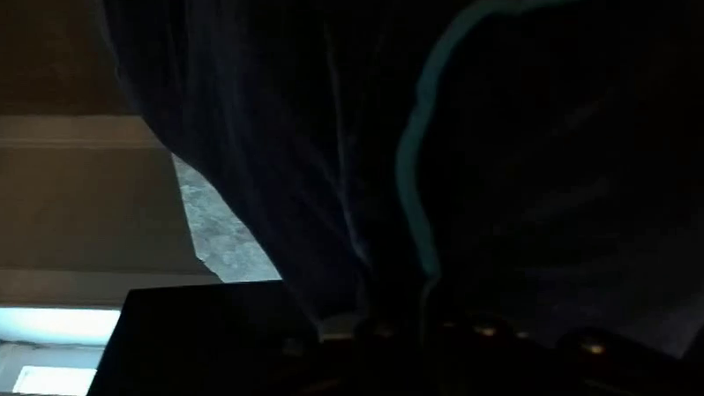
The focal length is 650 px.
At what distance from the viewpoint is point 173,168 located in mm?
1126

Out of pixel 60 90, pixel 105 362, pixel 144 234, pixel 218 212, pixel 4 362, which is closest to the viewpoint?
pixel 105 362

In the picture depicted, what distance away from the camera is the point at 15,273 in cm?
90.9

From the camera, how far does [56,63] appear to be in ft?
3.729

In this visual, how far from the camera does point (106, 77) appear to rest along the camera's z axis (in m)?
1.163

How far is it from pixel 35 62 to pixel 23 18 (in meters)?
0.083

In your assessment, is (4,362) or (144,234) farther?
(144,234)

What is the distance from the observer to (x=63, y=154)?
1.155m

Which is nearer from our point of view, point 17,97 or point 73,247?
point 73,247

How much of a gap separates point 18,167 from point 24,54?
0.204 metres

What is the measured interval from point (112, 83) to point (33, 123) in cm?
19.0

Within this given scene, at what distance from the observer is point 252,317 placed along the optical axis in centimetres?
55.5

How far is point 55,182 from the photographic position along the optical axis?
1093 millimetres

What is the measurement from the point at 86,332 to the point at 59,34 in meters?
0.548

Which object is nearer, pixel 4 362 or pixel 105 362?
pixel 105 362

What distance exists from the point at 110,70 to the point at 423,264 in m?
1.126

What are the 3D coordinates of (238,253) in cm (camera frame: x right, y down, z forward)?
(-12.5, 6.1, 69.6)

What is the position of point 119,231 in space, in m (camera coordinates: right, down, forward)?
(-0.372, 0.053, 1.000)

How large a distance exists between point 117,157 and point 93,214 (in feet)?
0.522

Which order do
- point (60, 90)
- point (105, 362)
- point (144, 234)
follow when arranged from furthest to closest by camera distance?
point (60, 90)
point (144, 234)
point (105, 362)

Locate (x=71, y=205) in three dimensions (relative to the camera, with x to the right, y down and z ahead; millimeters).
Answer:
(-474, 11, 1048)

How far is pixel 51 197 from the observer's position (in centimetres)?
106.4

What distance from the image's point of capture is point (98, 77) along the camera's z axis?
1.161 m
